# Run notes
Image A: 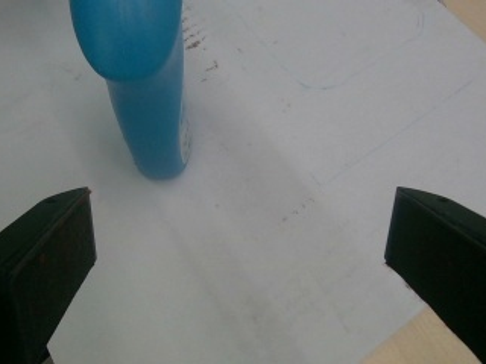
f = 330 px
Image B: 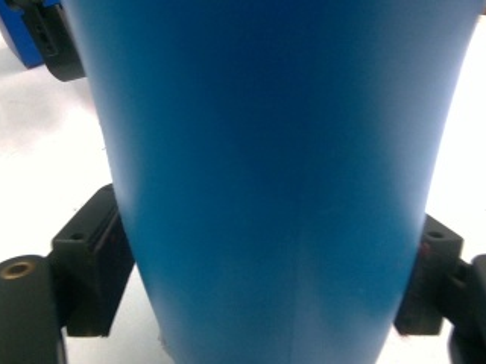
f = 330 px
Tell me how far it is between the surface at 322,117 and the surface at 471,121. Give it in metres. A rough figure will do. 0.26 m.
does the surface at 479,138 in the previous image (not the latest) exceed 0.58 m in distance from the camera No.
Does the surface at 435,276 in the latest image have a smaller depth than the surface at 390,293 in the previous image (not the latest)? Yes.
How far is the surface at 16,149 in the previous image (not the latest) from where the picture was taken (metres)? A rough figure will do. 0.30 m.
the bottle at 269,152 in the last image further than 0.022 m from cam Yes.
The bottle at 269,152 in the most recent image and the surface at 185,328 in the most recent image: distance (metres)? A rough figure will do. 0.04 m.
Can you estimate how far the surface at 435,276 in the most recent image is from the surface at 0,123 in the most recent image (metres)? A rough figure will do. 0.36 m.
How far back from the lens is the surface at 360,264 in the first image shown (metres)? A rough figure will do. 0.28 m.
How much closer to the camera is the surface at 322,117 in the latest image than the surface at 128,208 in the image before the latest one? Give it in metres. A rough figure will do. 0.24 m.
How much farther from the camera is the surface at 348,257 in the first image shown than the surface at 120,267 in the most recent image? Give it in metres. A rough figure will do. 0.20 m.
